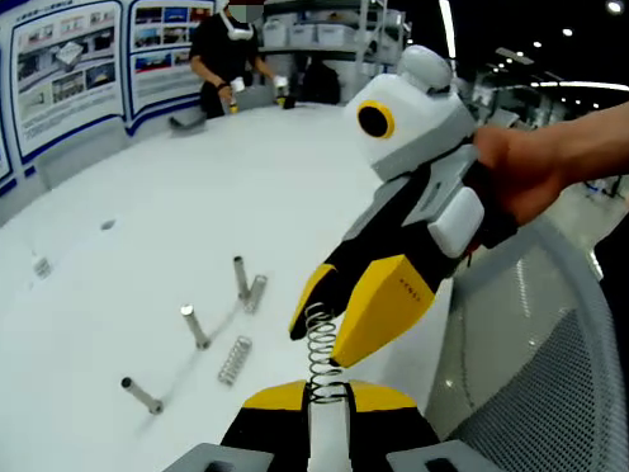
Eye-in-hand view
Q1. The spot at 187,423 is further than the spot at 416,84 by how much (centimeters)?
A1. 3.8 cm.

Q2. From where this photo was taken, how far away is the spot at 341,347 (centimeters)?
A2. 10.6 cm.

Q3. What is the true 3D distance from the spot at 535,274 to the spot at 474,83 (centimeters)?
A3. 634.3 cm.

